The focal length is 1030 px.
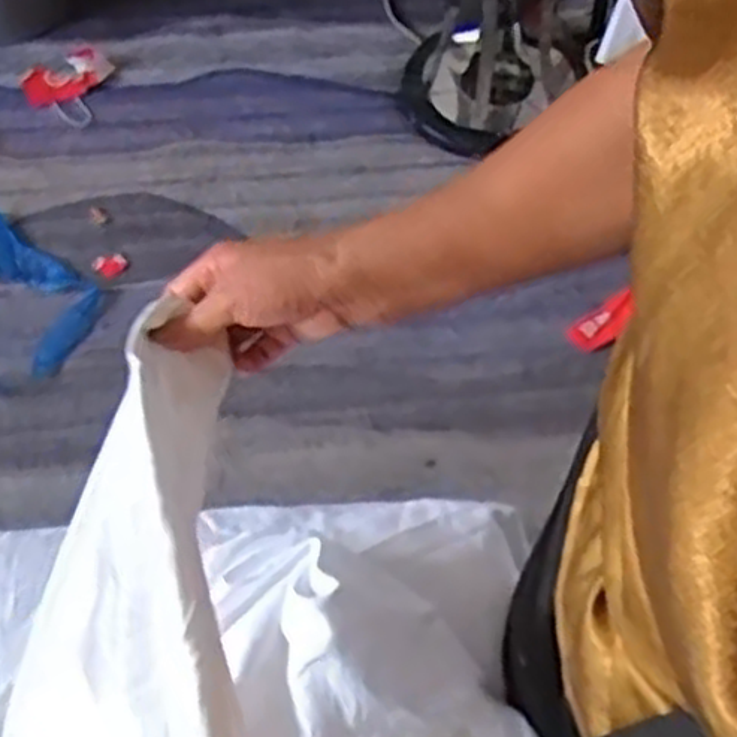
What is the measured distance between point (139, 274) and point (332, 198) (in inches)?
14.54

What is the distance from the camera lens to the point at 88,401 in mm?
1392

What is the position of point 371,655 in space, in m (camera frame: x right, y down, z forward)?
(0.001, 0.182, 0.671)

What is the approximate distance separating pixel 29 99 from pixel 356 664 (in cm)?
147.0

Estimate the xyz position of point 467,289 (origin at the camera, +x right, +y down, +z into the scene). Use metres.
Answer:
(0.052, -0.042, 0.548)

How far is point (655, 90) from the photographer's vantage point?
11.57 inches

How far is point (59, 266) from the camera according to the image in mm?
1584

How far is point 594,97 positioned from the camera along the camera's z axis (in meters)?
0.503

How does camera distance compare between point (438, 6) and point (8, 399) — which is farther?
point (438, 6)

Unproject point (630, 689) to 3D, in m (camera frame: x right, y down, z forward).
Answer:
(0.095, 0.117, 0.392)

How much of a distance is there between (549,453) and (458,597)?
0.623 meters

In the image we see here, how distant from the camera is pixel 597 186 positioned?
499mm

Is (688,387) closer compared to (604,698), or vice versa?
(688,387)

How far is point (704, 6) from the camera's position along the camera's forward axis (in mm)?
255

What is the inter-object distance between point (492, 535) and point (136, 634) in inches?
14.52

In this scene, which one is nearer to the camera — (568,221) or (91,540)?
(568,221)

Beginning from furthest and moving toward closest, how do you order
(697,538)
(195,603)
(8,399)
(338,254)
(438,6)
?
(438,6)
(8,399)
(338,254)
(195,603)
(697,538)

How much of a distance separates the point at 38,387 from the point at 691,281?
4.285 ft

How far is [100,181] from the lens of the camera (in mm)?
1710

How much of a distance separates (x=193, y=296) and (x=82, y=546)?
6.29 inches

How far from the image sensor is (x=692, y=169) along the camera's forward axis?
26.9 centimetres

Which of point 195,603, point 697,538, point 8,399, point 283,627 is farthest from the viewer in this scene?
point 8,399

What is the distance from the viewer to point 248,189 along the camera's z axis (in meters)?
1.706
